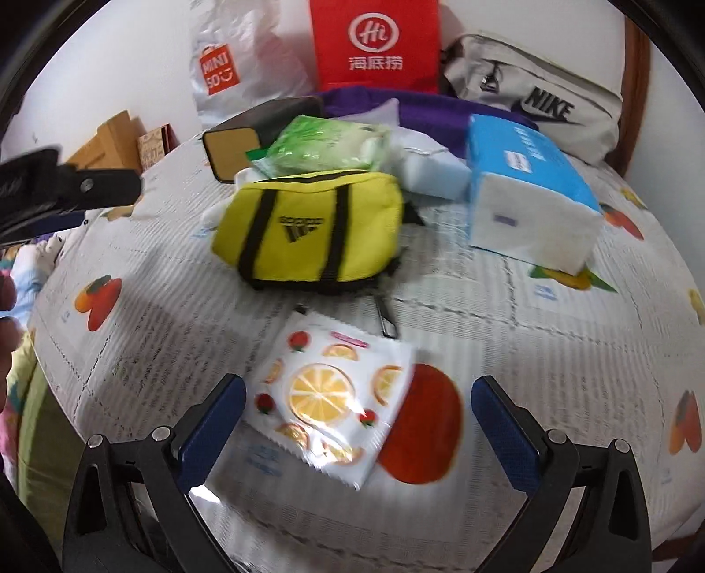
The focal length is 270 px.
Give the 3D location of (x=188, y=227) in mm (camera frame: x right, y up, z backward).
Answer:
(-147, 63, -197)

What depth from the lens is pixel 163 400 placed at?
0.11m

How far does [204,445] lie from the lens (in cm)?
6.8

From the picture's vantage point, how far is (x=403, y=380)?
0.11m

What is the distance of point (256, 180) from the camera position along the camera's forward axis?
18.6 centimetres

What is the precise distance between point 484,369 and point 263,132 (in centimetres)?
23.9

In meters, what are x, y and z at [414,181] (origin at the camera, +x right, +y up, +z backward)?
(0.040, 0.083, -0.175)

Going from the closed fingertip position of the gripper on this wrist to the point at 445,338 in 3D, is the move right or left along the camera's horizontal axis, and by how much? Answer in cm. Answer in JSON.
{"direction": "right", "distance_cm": 4.1}

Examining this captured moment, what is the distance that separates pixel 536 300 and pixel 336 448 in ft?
0.43

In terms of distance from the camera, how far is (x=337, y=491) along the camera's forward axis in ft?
0.28

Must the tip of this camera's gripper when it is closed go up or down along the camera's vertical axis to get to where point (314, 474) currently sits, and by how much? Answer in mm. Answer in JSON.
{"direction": "down", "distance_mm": 32}

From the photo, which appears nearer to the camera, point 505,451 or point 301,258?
point 505,451

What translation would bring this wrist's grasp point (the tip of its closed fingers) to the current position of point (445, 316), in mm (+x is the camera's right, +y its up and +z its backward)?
(43, 28, -3)

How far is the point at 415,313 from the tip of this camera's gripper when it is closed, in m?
0.04

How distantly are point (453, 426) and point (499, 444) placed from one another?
0.03 m

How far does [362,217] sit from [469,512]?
14.5 cm

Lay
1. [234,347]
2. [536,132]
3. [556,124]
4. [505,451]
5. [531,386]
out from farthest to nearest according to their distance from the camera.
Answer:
1. [556,124]
2. [536,132]
3. [234,347]
4. [531,386]
5. [505,451]

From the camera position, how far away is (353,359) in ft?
0.40

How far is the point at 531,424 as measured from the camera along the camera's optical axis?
67 millimetres

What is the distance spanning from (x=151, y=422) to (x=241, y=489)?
6.2 cm

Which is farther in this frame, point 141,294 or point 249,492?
point 141,294

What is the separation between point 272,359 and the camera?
0.12 m

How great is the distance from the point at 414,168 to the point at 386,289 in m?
0.09

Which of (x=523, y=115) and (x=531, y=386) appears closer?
(x=531, y=386)

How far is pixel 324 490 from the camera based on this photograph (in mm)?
86

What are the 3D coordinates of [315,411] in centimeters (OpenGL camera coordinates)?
(-1.8, -4.7, -10.6)

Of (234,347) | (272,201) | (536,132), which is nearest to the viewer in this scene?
(234,347)
